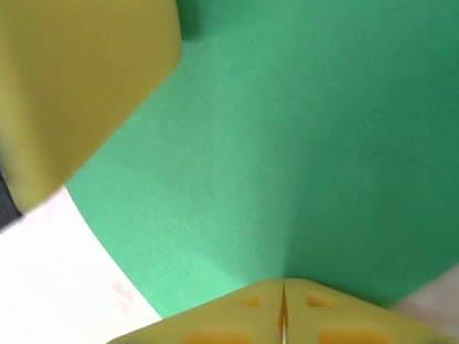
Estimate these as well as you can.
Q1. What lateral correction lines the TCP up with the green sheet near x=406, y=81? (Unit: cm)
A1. 1.9cm right

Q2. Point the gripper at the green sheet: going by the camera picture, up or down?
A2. up

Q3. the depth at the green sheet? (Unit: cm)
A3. ~7.0cm

